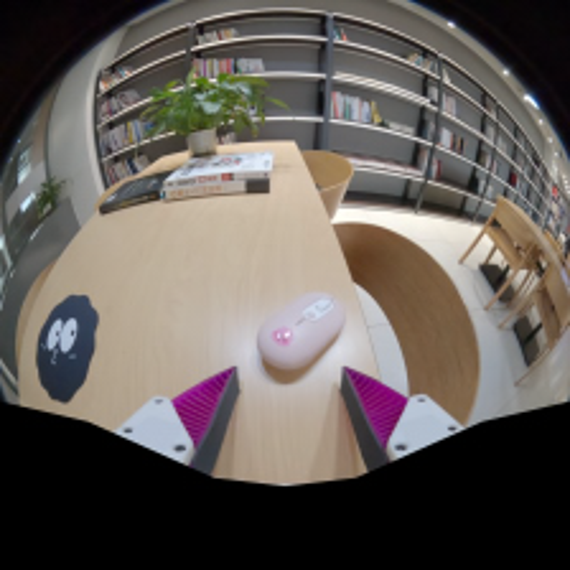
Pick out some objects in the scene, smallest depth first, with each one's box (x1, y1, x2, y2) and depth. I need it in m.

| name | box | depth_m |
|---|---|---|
| pink computer mouse | [257, 293, 346, 369] | 0.200 |
| wooden chair | [333, 224, 481, 425] | 0.313 |
| book | [160, 178, 270, 201] | 0.462 |
| book | [165, 153, 272, 188] | 0.470 |
| book | [99, 170, 170, 214] | 0.479 |
| wooden chair | [303, 150, 354, 219] | 0.838 |

